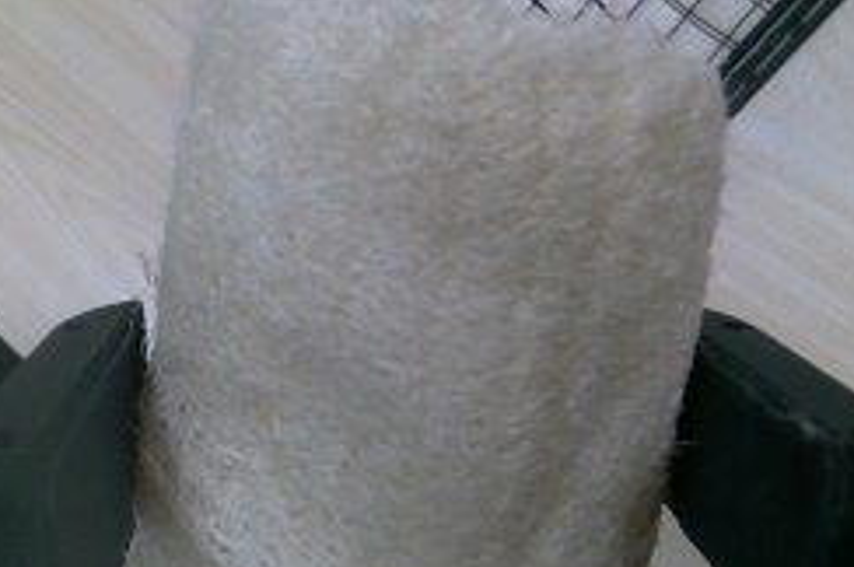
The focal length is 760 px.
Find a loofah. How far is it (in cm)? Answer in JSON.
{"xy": [442, 222], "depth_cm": 6.4}
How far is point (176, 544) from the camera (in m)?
0.08
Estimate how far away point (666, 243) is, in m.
0.07
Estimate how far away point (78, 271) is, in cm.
30.6
